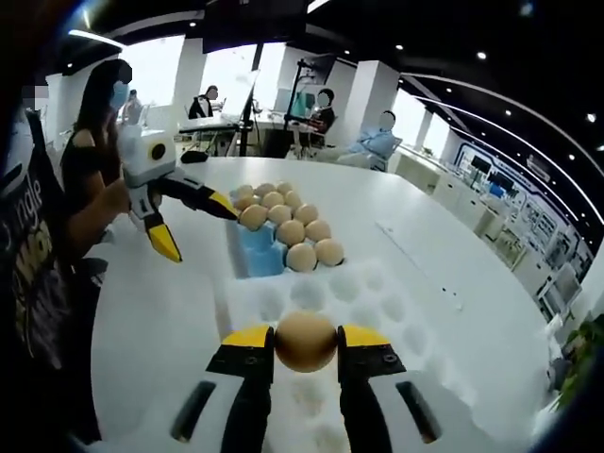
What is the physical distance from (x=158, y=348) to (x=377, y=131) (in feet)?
8.18

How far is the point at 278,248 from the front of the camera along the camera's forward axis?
27.6cm

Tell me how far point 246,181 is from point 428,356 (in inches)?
21.68

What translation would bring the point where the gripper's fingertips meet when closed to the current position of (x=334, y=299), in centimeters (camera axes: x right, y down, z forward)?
(2.4, 2.5, 10.4)

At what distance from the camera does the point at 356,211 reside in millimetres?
512

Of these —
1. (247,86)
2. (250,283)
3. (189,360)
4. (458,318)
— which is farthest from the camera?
(247,86)

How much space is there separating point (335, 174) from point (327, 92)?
2.09 metres

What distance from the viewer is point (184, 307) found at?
202 mm

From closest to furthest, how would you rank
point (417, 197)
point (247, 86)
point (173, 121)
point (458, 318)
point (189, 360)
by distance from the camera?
point (189, 360) → point (458, 318) → point (247, 86) → point (417, 197) → point (173, 121)

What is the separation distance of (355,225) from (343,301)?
25.6 cm

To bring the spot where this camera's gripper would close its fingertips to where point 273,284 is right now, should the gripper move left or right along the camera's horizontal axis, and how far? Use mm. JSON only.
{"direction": "left", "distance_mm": 49}

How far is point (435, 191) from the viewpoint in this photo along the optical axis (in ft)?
7.44

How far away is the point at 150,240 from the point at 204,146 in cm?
329.1

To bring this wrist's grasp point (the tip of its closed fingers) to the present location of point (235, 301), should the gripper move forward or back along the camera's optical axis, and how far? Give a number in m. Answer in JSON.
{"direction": "forward", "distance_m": 0.073}

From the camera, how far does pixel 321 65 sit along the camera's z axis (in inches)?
51.76

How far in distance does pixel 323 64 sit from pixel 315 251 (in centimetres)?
184.9

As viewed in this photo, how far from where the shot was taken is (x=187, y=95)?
9.721 feet

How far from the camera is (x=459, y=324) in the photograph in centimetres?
26.0

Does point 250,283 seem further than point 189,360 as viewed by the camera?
Yes

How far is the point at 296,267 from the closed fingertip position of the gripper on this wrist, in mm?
132

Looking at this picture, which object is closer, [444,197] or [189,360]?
[189,360]

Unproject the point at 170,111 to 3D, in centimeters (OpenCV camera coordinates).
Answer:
(-295.4, -267.0, 298.7)

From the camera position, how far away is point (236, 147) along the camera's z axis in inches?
78.15

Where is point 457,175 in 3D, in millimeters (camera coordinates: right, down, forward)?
(4564, -1765, 4510)

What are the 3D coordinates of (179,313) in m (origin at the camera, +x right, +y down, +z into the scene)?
(-0.152, 0.097, 0.193)

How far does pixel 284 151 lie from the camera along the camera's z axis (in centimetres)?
231.3

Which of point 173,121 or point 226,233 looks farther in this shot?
point 173,121
